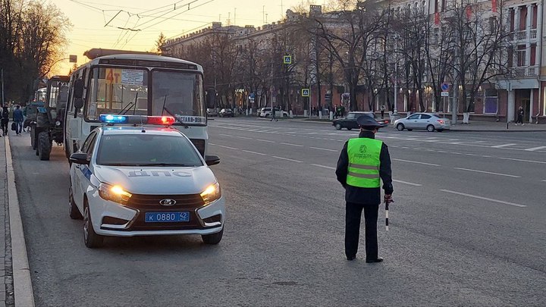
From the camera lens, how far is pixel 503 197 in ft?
43.5

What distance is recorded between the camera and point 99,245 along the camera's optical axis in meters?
8.34

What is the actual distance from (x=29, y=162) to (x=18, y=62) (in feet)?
130

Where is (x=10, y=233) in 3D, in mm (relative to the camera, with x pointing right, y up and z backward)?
(-3513, -1065, -8938)

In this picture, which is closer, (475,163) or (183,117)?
(183,117)

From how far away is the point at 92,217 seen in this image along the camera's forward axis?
8094 millimetres

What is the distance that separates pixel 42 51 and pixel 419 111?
42779 mm

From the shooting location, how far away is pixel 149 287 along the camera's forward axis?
6.61 metres

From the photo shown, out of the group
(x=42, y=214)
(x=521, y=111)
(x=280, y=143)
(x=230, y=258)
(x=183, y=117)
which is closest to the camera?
(x=230, y=258)

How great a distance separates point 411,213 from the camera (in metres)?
11.3

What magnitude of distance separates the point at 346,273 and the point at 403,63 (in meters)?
63.2

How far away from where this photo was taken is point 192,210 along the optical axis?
802 centimetres

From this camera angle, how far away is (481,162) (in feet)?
69.7

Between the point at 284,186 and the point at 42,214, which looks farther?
the point at 284,186

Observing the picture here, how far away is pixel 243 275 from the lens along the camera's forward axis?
23.3 ft

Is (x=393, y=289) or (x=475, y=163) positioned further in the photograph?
(x=475, y=163)

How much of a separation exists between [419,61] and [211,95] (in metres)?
47.9

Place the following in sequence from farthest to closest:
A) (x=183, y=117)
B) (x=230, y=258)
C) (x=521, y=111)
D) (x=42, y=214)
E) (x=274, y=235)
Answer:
(x=521, y=111)
(x=183, y=117)
(x=42, y=214)
(x=274, y=235)
(x=230, y=258)

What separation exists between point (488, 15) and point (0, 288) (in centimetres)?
6283

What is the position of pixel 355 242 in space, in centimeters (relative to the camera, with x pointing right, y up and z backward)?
(96, -104, -780)

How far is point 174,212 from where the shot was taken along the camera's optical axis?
7.93 metres

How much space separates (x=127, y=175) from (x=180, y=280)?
1.94 metres

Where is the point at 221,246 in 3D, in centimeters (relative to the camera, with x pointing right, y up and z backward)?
(-66, -119, -855)
